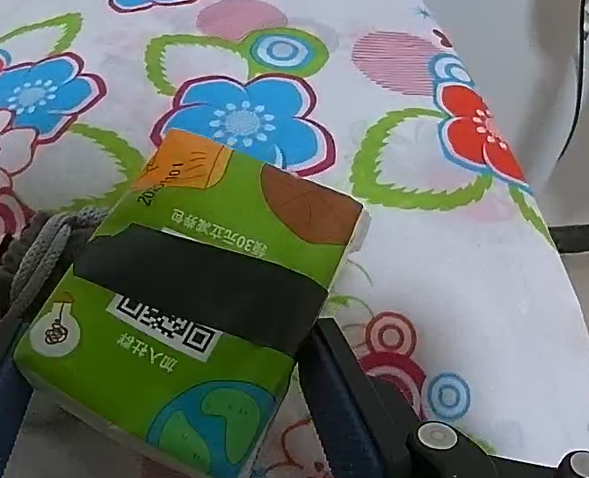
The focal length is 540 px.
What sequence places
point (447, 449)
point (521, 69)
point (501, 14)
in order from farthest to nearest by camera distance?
point (521, 69), point (501, 14), point (447, 449)

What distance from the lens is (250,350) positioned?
0.103 m

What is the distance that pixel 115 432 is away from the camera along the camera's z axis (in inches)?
3.74

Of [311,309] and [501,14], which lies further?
[501,14]

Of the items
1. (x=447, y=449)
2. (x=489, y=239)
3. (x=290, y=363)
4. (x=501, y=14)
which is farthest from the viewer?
(x=501, y=14)

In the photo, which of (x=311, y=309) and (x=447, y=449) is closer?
(x=447, y=449)

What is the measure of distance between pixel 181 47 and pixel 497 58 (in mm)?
570

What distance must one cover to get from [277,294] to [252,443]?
3.0cm

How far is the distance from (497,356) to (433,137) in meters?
0.108

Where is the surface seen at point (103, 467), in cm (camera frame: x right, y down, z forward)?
(-5.2, 6.8, 14.1)

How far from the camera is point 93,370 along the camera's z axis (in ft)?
0.317

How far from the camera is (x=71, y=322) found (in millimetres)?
101

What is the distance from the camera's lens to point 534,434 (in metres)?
0.156

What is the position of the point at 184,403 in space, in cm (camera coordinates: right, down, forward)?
(-1.9, 3.1, 9.6)

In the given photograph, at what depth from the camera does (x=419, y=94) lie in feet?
0.853

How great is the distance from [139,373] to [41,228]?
2.46 inches

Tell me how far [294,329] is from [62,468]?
8.9 cm

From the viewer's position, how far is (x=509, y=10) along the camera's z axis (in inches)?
25.32

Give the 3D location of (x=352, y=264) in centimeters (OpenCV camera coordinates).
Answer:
(2.1, 0.9, 19.4)

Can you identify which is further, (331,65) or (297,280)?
(331,65)

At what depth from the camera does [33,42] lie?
283 millimetres

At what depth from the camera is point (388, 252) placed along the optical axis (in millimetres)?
198

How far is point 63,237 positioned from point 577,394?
0.566ft
